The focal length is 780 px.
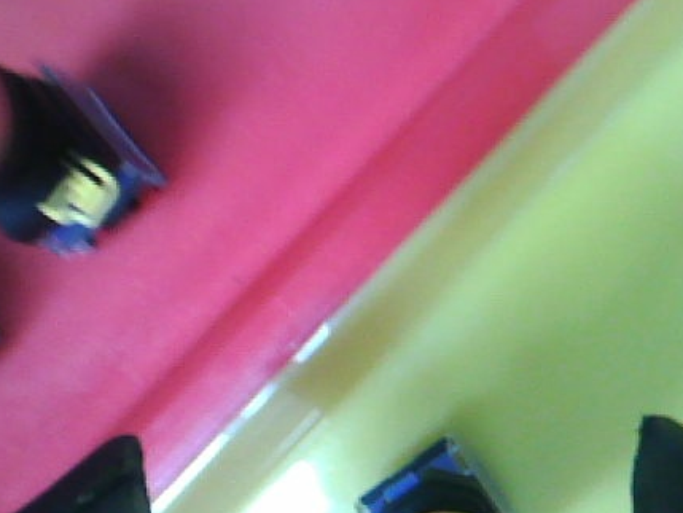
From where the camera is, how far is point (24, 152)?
16.7 centimetres

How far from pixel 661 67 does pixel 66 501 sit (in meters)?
0.174

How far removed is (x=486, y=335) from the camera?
0.202m

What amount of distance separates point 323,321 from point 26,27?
0.121 meters

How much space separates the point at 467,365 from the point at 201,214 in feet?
0.268

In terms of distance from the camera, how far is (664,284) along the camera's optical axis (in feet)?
0.646

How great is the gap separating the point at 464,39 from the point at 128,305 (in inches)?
4.48

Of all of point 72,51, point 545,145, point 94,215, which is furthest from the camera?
point 72,51

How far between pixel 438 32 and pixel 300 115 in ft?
0.139

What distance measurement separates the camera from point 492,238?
203 mm

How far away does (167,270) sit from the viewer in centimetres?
21.4

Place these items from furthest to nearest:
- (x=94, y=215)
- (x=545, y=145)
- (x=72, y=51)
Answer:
(x=72, y=51), (x=545, y=145), (x=94, y=215)

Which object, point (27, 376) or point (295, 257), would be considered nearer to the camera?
point (295, 257)

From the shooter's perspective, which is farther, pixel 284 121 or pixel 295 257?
pixel 284 121

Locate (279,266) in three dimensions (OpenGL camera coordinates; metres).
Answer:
(-0.016, -0.003, -0.207)

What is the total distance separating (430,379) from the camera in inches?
8.03

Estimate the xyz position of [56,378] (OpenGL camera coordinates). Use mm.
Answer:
(-76, -33, -216)

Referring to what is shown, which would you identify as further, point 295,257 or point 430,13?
point 430,13

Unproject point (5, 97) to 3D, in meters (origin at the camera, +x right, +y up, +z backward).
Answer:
(-0.064, 0.030, -0.155)

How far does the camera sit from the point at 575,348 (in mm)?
199

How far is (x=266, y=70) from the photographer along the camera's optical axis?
213 mm

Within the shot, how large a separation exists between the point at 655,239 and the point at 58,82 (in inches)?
5.99

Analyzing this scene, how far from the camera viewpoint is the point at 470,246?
0.664ft
